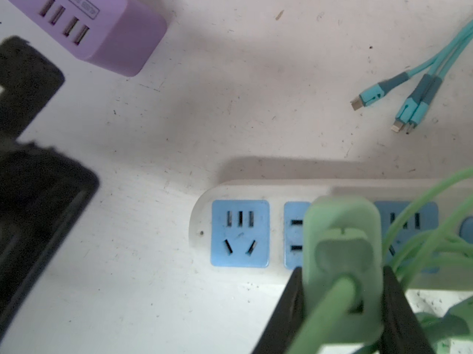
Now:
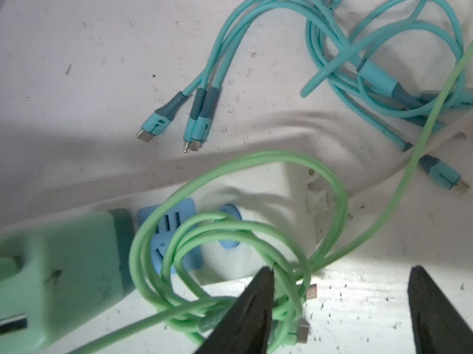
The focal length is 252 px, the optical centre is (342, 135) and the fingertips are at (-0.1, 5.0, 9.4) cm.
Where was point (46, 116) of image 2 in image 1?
[246, 54]
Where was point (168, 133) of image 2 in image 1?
[374, 107]
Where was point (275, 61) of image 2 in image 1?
out of view
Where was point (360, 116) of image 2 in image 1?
out of view
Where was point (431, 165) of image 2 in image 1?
out of view
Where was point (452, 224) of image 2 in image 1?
out of view
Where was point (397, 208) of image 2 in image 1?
out of view
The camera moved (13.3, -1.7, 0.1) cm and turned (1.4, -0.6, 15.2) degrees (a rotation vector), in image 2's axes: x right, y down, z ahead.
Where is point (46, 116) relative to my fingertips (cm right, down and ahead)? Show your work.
Match in image 1: (246, 54)
Lens distortion: small
With the camera's turn undone = (246, 54) rotated by (-1.4, 0.6, -15.2) degrees = (233, 88)
Shift in x = 233 − 46 = 187 px
Pixels from centre = 233 − 342 = -109 px
Depth = (focal length × move right − pixels from centre × move ahead) ÷ shift = (252 × 13.3 − (-109) × 0.1) ÷ 187 = (3351.6 − (-10.9)) ÷ 187 = 3362.5 ÷ 187 = 18.0 cm
Right of the camera ≈ -21.3 cm
Down from the camera ≈ -1.3 cm
From the fingertips = (right, down, depth) − fingertips = (-21.3, -1.3, 18.0) − (-0.1, 5.0, 9.4) = (-21.2, -6.3, 8.6) cm
If I closed now, would that point be between the fingertips? no
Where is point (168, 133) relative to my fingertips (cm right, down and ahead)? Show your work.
Match in image 1: (374, 107)
Lens distortion: small
With the camera's turn undone = (374, 107) rotated by (-1.4, 0.6, -15.2) degrees = (369, 105)
Shift in x = 369 − 168 = 201 px
Pixels from centre = 369 − 342 = 27 px
Depth = (focal length × move right − pixels from centre × move ahead) ÷ shift = (252 × 13.3 − 27 × 0.1) ÷ 201 = (3351.6 − 2.7) ÷ 201 = 3348.9 ÷ 201 = 16.7 cm
Right of the camera = (x − centre x) × depth ÷ focal length = (168 − 342) × 16.7 ÷ 252 = -11.5 cm
Down from the camera = (y − centre y) × depth ÷ focal length = (133 − 135) × 16.7 ÷ 252 = -0.1 cm
From the fingertips = (right, down, depth) − fingertips = (-11.5, -0.1, 16.7) − (-0.1, 5.0, 9.4) = (-11.4, -5.1, 7.3) cm
If I closed now, would that point be between the fingertips? no
